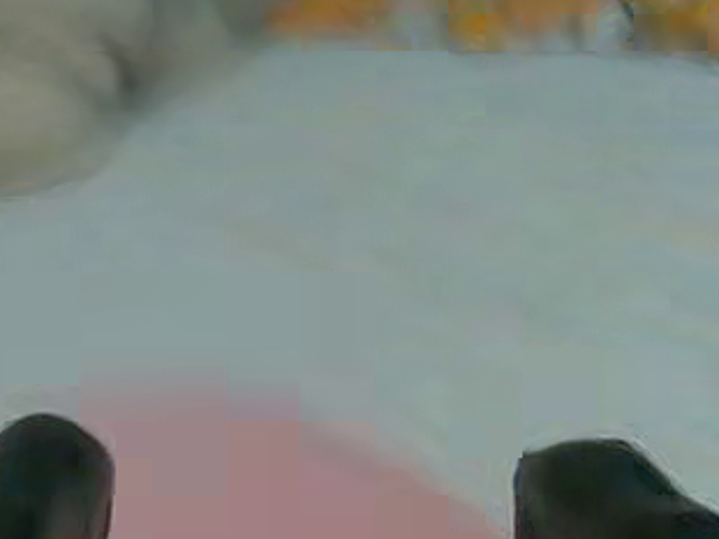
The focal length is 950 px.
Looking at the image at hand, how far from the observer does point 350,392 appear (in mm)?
541

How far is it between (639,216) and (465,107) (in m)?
0.30

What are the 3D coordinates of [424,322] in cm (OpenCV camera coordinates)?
(3.9, 3.5, 59.7)

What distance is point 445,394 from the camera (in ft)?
1.72

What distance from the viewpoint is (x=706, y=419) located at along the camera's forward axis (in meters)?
0.47

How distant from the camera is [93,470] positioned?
0.315 feet

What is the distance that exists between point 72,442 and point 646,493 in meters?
0.06

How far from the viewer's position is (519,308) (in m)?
0.59

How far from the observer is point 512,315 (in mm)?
587

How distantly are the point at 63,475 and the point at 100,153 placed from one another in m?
0.93

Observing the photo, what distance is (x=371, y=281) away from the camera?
0.66m

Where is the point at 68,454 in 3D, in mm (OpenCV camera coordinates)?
(-29, 18, 89)

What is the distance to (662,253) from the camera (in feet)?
2.03

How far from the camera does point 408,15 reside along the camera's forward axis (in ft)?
4.04

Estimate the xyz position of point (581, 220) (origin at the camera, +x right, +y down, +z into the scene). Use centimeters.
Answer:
(15.0, -3.1, 67.9)

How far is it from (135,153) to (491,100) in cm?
36.1
